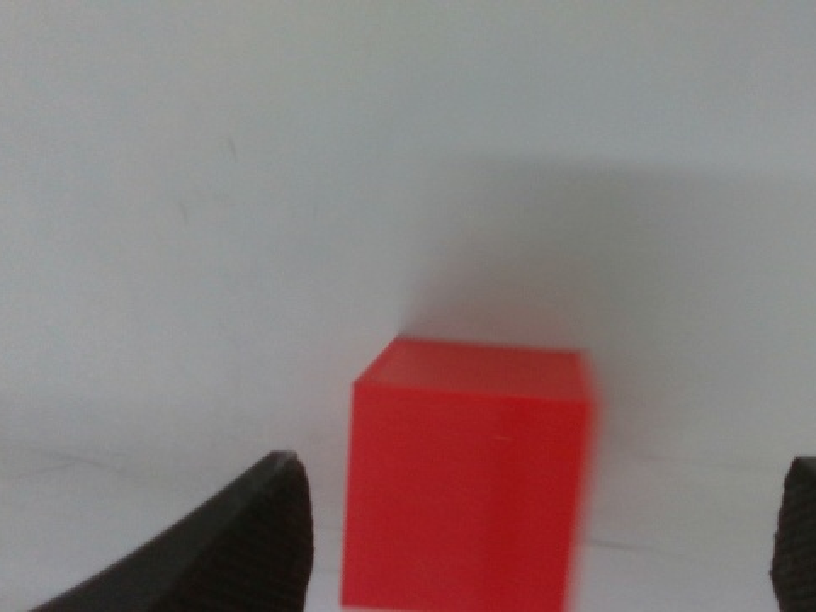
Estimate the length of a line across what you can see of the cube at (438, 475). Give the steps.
Real size ≈ 4.9 cm
Opposite edges: (347, 470), (581, 485)
Apparent size = √((581 - 347)² + (485 - 470)²) = 234 px
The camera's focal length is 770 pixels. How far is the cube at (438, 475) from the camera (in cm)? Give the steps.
Depth = focal length · real size / apparent size = 770 · 4.9 / 234 = 16.1 cm
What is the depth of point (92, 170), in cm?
19.1
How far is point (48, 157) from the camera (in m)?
0.191
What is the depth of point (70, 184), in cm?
19.2
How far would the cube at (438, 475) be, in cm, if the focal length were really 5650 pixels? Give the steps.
Depth = focal length · real size / apparent size = 5650 · 4.9 / 234 = 118.3 cm
